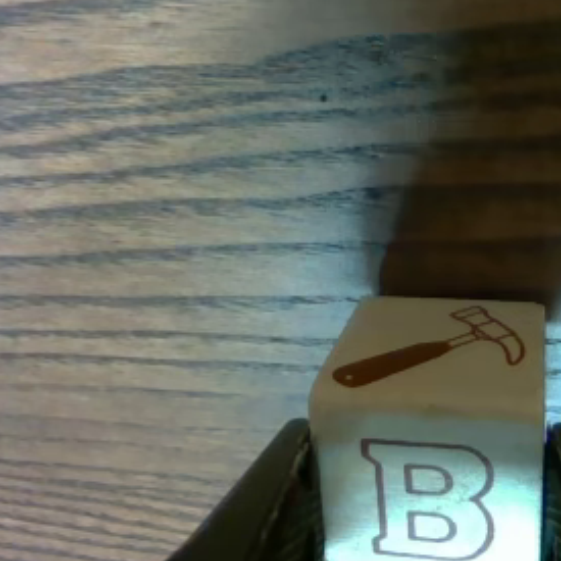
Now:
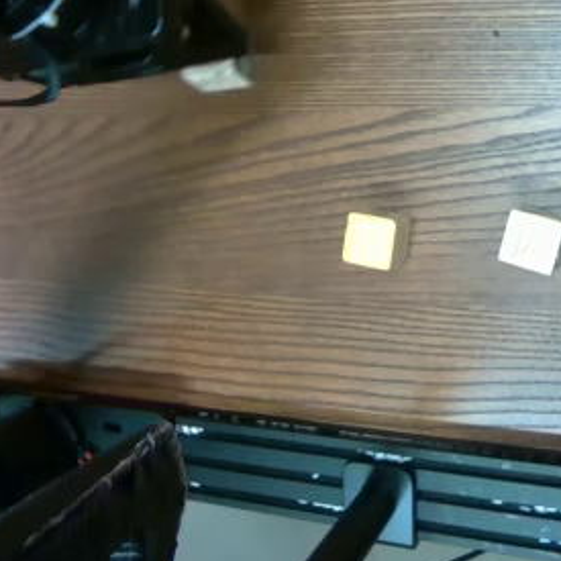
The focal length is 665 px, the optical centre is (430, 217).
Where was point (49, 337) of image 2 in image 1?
out of view
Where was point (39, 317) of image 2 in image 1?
out of view
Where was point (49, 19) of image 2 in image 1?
out of view
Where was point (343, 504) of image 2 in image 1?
out of view
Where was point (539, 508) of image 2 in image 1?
out of view
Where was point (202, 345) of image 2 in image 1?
out of view
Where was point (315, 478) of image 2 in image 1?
out of view
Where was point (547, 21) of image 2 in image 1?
out of view
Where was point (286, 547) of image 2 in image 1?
out of view
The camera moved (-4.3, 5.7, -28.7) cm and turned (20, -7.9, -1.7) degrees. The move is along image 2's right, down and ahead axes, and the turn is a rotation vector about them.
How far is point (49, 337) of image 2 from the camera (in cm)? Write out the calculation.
Same point in image 1: out of view, so can't triangulate
Depth ≈ 50.2 cm
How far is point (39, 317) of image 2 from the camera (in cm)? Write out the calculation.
Same point in image 1: out of view, so can't triangulate
Depth ≈ 50.4 cm
